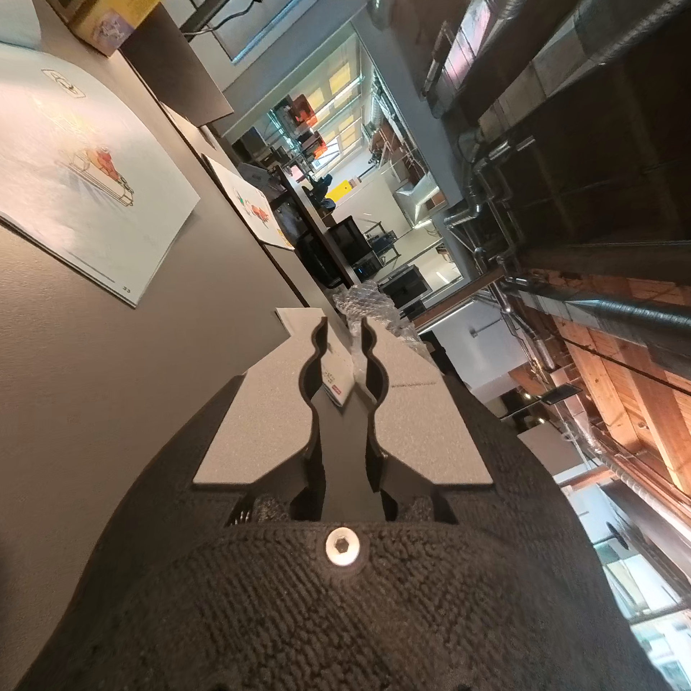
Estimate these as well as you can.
Operator: Quick one: depth of the point at (202, 426)?
A) 0.078 m B) 0.046 m C) 0.133 m
Robot: A)
Operator: Quick one: depth of the point at (32, 153)?
A) 0.139 m B) 0.805 m C) 0.249 m D) 0.448 m
Robot: A)
Operator: Quick one: depth of the point at (626, 85)?
A) 2.169 m B) 4.603 m
Robot: A)
Operator: Quick one: depth of the point at (254, 128)?
A) 2.871 m B) 4.850 m
Robot: B)
Operator: Quick one: depth of the point at (2, 528)?
A) 0.073 m B) 0.142 m
Robot: A)
Operator: Quick one: depth of the point at (175, 154)?
A) 0.162 m B) 0.304 m C) 0.087 m D) 0.568 m
Robot: B)
Operator: Estimate depth: the point at (283, 40).
A) 4.006 m B) 2.759 m
Robot: A)
